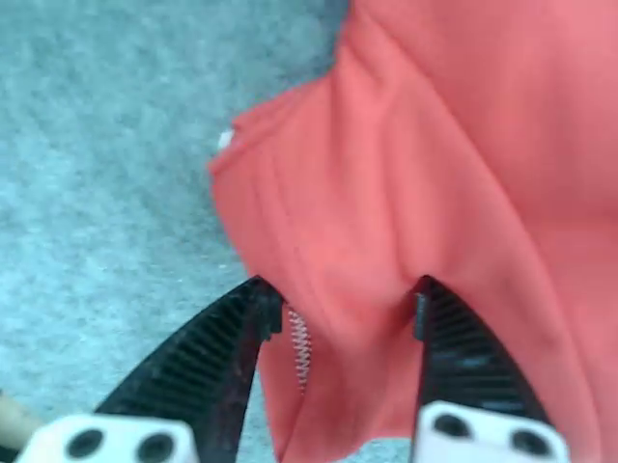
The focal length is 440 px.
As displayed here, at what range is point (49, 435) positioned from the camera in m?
0.07

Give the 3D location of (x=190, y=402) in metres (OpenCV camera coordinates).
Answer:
(-0.022, 0.034, 0.085)

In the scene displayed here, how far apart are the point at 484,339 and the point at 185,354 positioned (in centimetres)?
6.6

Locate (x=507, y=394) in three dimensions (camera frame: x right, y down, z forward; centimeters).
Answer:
(3.9, 3.2, 8.4)

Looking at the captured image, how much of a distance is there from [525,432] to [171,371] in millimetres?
67

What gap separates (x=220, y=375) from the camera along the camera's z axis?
0.09 metres

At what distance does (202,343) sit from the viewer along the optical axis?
0.10m

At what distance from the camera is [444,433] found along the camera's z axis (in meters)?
0.08

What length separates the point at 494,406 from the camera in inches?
3.21

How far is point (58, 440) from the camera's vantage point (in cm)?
7.1

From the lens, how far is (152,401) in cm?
8.4

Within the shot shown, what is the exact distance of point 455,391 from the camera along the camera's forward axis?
8.5cm

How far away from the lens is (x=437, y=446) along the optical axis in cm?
7.3

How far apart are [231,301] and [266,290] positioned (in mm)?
14

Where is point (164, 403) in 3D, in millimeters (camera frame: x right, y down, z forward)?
(-26, 34, 84)
